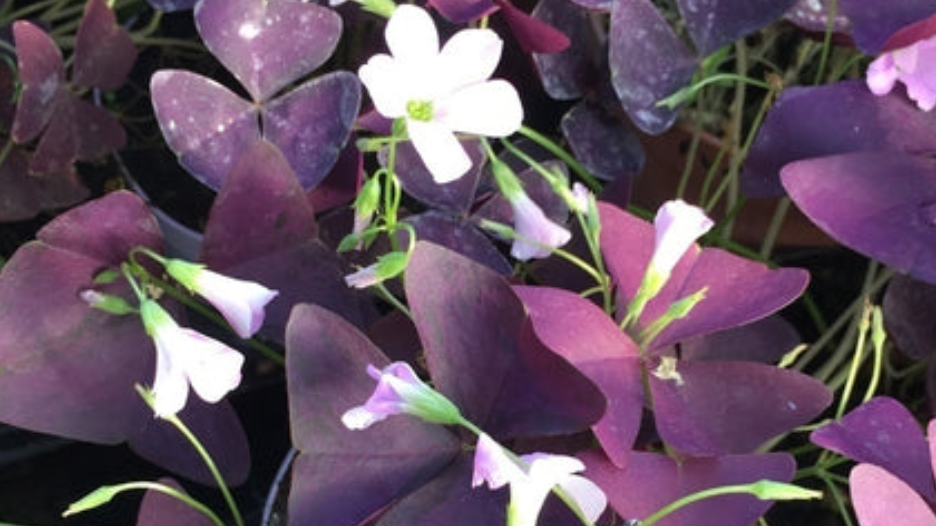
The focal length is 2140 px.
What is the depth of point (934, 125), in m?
0.362
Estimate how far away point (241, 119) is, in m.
0.364
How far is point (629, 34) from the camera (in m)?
0.371
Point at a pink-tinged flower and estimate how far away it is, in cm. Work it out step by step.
Position in the image: (442, 90)
Edge pixels: (388, 18), (482, 137)
Span in the image = √((482 − 388)² + (137 − 18)²) = 152 px
True span ≈ 2.2 cm
Distance = focal length × true span ÷ span in the image = 2140 × 2.2 ÷ 152 = 31.0 cm
